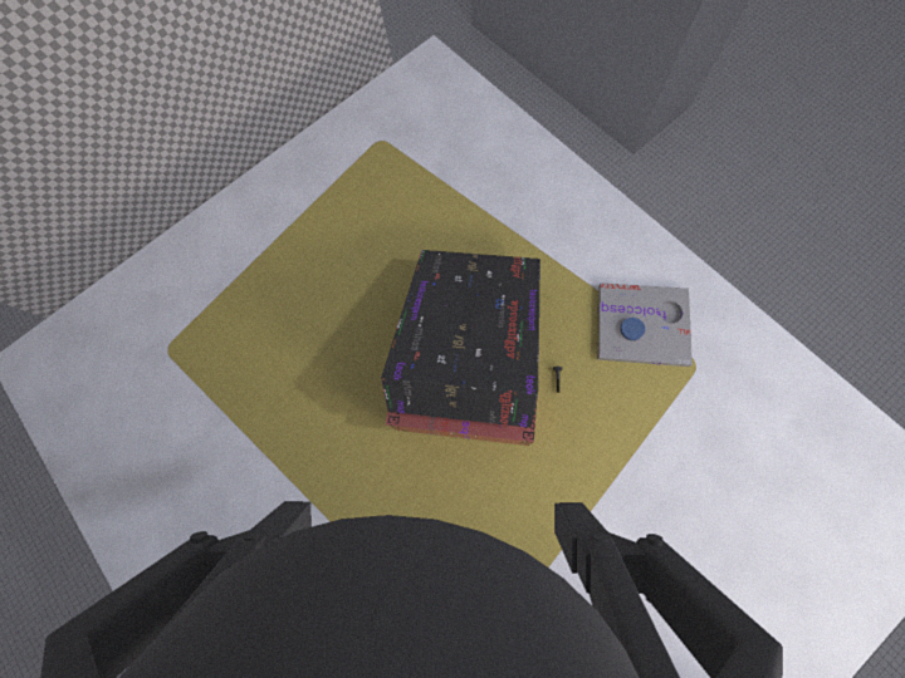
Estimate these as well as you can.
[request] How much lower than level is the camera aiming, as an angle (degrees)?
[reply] 73 deg
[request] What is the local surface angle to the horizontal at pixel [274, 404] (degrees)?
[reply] 0 deg
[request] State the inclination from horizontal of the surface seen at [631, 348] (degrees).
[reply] 0 deg
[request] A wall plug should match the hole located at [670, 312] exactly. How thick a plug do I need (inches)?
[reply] 1.0in
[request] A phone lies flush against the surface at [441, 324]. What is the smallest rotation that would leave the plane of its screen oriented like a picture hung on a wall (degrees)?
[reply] 63 deg
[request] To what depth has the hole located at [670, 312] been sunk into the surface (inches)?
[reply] 0.3in
